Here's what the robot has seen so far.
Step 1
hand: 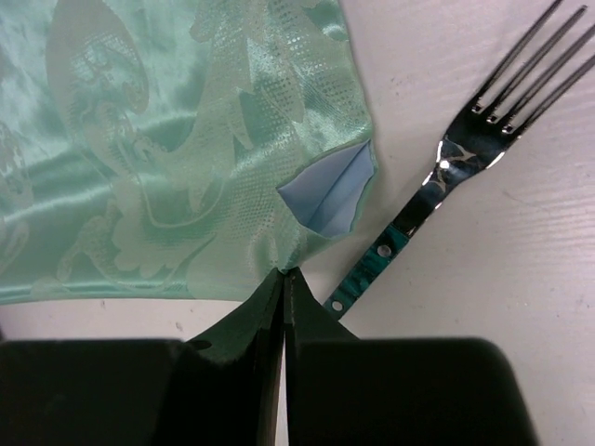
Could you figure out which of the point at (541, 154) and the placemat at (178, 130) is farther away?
placemat at (178, 130)

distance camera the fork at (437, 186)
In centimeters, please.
15.8

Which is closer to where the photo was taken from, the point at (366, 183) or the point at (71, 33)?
point at (366, 183)

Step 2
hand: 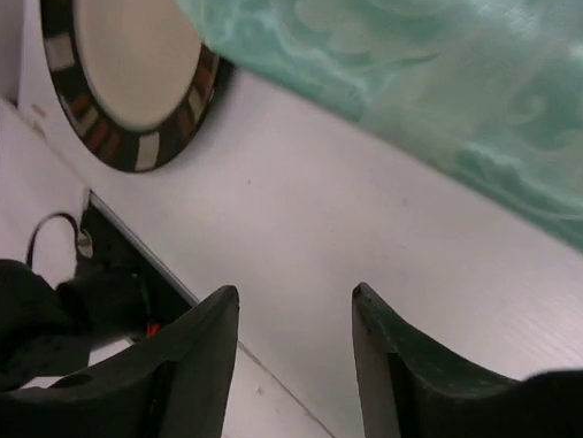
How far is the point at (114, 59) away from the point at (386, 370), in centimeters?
34.3

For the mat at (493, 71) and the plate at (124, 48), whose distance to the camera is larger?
plate

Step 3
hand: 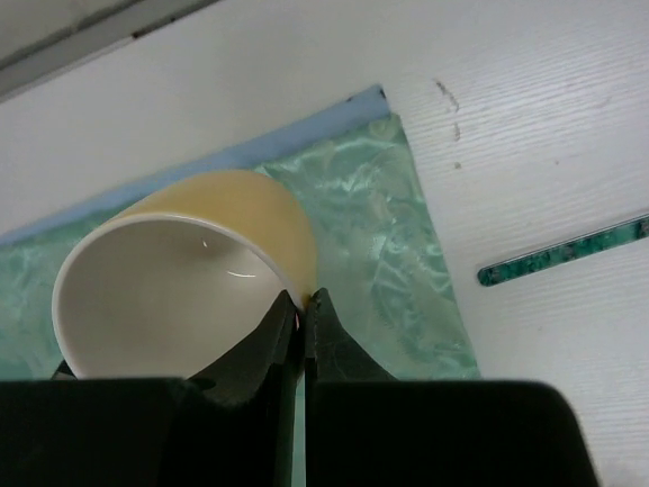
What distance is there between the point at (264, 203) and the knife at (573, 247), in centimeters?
22.4

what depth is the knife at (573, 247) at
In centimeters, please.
28.5

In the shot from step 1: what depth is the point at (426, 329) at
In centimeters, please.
19.3

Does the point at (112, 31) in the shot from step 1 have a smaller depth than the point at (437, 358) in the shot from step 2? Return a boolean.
false

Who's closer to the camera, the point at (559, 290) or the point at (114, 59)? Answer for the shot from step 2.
point at (559, 290)

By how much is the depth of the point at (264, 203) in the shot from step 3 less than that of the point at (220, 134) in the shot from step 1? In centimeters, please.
3.5

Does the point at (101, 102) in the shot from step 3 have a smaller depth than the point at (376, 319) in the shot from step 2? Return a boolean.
false

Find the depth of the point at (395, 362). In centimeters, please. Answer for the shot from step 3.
32.4

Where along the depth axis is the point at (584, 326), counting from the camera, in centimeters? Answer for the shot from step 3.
29.2

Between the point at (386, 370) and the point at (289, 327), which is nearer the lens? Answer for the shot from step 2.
point at (386, 370)

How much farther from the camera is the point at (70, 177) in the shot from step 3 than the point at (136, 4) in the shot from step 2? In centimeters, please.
6.3

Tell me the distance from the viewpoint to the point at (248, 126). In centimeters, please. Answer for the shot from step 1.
18.1

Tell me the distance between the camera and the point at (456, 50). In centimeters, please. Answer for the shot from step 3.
29.5

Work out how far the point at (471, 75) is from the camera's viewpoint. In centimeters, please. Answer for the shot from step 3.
29.4

